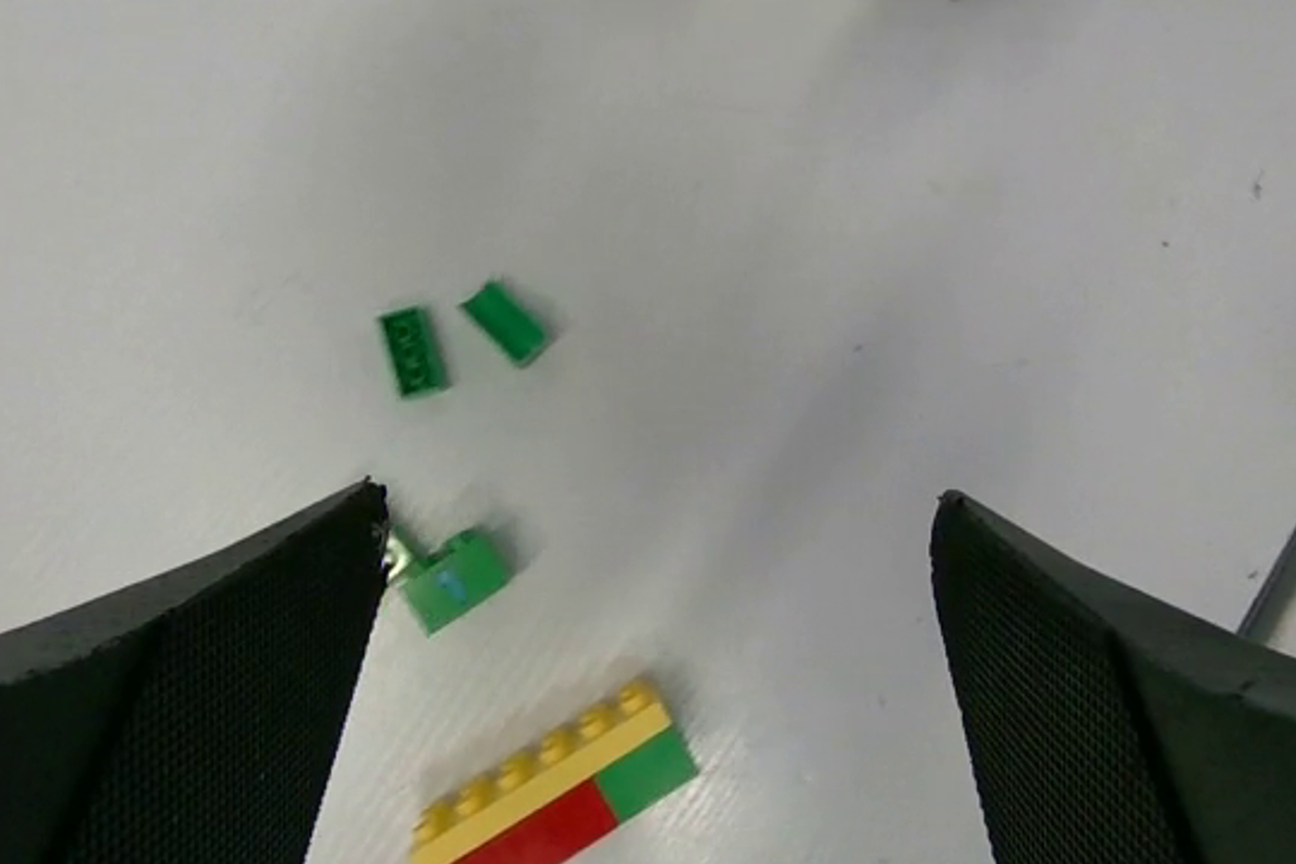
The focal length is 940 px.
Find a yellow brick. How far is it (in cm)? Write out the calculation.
Position in the image: (613, 728)
Endpoints: (411, 853), (658, 700)
Span in pixels = √((658 - 411)² + (853 - 700)²) = 291 px
True span ≈ 9.3 cm
Depth = focal length · true span / span in pixels = 940 · 9.3 / 291 = 30.0 cm
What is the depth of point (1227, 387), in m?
0.39
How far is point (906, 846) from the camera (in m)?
0.35
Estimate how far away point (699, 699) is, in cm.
35.0
